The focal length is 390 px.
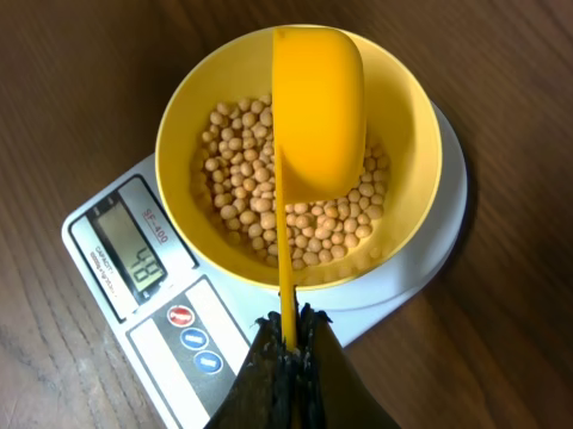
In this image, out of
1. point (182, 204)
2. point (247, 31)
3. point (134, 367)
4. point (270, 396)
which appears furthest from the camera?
point (247, 31)

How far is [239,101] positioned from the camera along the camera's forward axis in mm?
198

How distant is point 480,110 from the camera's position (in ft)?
0.829

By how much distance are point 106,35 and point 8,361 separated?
22.6 cm

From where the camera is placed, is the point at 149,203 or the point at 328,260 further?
the point at 149,203

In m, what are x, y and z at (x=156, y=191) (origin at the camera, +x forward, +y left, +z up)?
(0.224, 0.075, 0.014)

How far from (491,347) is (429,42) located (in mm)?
200

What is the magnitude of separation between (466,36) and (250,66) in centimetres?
17.1

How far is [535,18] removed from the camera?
0.877 feet

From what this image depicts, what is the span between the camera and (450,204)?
0.199 m

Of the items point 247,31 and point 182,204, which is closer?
point 182,204

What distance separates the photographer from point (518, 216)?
236 millimetres

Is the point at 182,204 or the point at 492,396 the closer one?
the point at 182,204

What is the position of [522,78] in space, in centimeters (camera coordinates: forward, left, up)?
(25.7, -15.7, 9.1)

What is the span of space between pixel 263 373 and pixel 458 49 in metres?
0.268

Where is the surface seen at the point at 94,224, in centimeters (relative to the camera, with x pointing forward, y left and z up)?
(22.6, 11.3, -0.6)

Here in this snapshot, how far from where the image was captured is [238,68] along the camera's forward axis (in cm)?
18.4

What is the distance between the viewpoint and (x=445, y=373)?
0.216m

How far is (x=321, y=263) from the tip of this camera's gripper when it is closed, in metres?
0.096

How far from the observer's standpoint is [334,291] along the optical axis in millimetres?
194

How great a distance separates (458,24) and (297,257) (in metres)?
0.208

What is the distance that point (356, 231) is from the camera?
191 millimetres

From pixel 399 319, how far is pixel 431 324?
1.8cm

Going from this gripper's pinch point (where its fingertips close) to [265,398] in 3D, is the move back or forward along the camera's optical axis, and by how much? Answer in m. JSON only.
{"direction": "back", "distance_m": 0.031}

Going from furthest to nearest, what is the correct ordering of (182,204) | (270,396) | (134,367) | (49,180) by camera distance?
(49,180)
(134,367)
(182,204)
(270,396)

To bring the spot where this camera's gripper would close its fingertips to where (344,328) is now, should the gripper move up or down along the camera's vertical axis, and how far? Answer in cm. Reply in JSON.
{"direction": "down", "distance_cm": 2.5}

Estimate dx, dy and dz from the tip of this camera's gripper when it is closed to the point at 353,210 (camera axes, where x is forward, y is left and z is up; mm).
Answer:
(97, -34, 36)
